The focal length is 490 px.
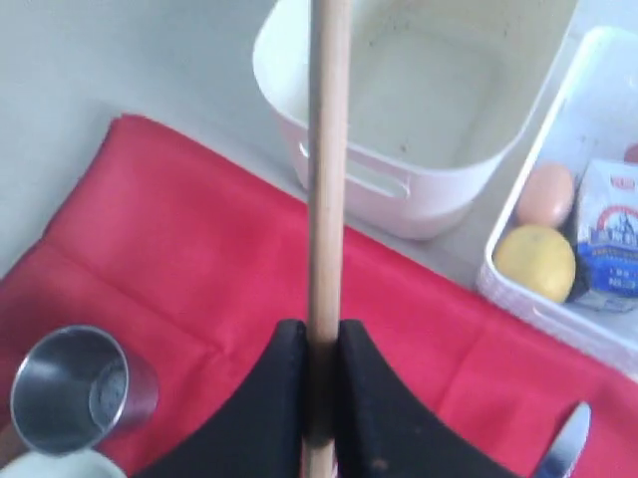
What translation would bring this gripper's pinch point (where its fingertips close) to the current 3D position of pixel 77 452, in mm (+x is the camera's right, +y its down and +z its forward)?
(-150, 111, 186)

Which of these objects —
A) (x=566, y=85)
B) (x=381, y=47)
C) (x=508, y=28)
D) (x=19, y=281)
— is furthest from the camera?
(x=381, y=47)

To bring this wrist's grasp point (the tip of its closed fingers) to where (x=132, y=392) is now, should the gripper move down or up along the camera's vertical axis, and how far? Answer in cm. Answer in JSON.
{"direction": "down", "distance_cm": 7.9}

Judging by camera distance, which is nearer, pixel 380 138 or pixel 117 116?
pixel 380 138

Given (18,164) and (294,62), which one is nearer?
(294,62)

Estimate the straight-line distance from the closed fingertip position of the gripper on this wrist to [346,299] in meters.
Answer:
0.28

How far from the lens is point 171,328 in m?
0.40

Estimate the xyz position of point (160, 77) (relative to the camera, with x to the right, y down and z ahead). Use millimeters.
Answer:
(-158, -144, 501)

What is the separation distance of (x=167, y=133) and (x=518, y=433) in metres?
0.38

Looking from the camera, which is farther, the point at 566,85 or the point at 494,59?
the point at 494,59

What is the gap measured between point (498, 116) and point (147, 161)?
1.040 ft

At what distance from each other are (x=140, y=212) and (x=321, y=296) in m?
0.37

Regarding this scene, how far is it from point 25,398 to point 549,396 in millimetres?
361

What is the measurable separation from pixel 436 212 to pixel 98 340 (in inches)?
10.03

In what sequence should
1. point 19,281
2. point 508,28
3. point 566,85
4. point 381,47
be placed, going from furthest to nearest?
point 381,47, point 508,28, point 19,281, point 566,85

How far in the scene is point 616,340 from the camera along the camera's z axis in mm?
297

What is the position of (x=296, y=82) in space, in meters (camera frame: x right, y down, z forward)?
(-0.016, -0.109, 0.392)

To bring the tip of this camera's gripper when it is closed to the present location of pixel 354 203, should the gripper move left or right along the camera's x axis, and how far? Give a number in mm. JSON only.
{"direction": "right", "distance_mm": 28}

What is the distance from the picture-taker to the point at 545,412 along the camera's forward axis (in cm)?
35.5

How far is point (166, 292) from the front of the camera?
41.2cm

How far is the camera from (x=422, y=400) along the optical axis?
0.37 m

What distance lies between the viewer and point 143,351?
398mm

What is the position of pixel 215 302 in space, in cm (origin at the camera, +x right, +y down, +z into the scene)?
(-8.4, 6.9, 40.6)

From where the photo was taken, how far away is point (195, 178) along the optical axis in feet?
1.44

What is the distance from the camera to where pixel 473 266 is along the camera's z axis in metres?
0.40

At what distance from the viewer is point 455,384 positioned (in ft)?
1.21

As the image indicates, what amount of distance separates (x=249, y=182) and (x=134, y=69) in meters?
0.19
